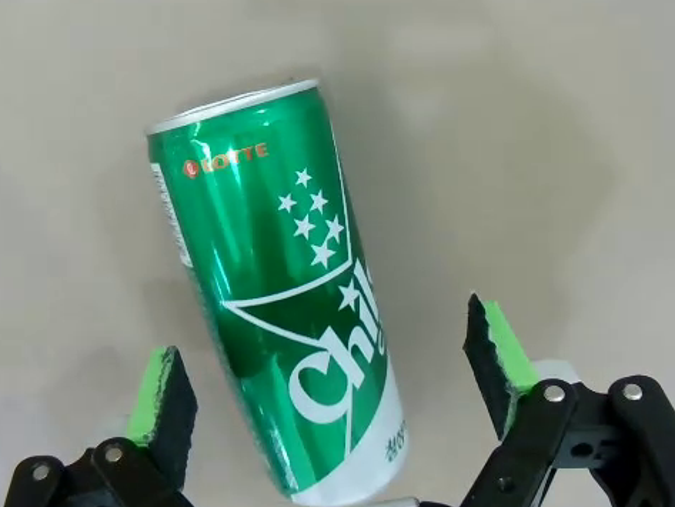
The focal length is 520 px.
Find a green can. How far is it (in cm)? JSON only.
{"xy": [270, 302], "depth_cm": 12.6}
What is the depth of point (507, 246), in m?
0.175
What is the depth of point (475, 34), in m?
0.158
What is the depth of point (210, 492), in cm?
21.3
